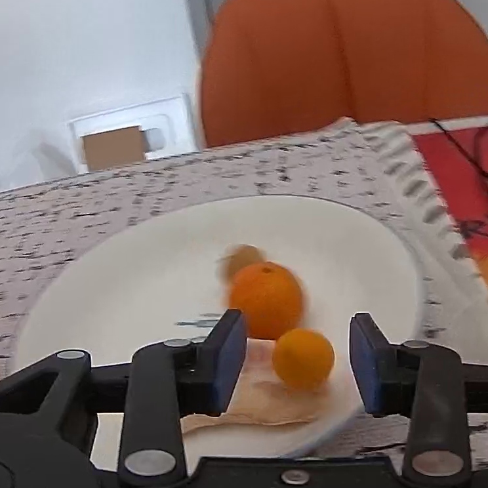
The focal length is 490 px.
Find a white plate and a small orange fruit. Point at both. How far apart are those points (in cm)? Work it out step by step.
White plate: at (151, 285), depth ≈ 28.6 cm
Small orange fruit: at (305, 356), depth ≈ 18.4 cm
Difference in the image plane ≈ 9.1 cm
Depth difference = 28.6 - 18.4 = 10.2 cm
Distance = √(difference in the image plane² + depth difference²) = √(9.1² + 10.2²) = 13.7 cm
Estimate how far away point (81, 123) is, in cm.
168.3
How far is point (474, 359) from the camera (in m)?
0.205
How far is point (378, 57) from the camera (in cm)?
75.2
